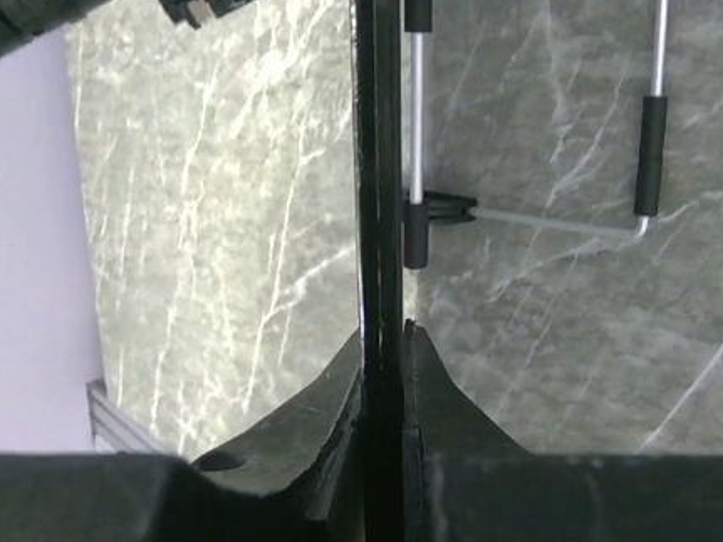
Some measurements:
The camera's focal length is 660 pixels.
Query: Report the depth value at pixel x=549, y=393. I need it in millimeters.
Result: 356
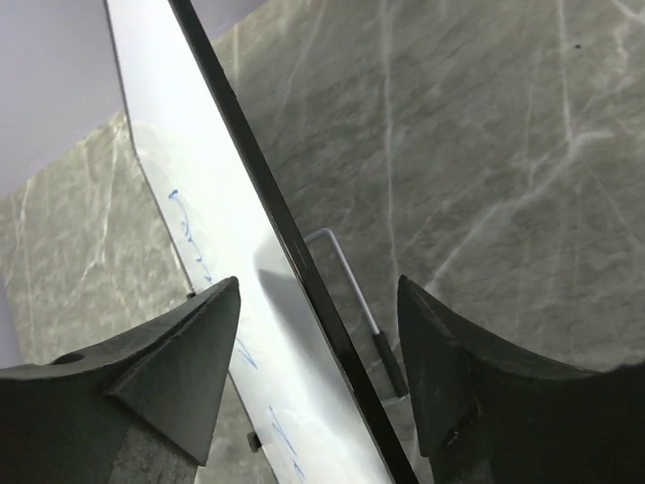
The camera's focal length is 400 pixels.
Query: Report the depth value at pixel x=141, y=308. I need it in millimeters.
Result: 481
